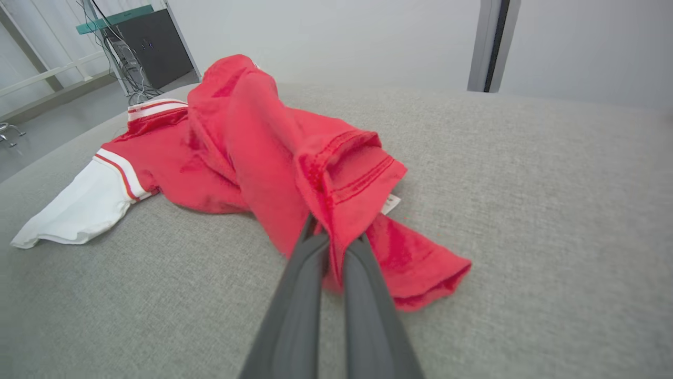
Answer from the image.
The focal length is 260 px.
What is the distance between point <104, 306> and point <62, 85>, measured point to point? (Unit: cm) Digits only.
323.0
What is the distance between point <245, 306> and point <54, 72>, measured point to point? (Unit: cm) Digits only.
326.2
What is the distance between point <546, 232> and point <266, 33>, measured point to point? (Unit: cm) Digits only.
81.6
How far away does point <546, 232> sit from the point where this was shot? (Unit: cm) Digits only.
14.4
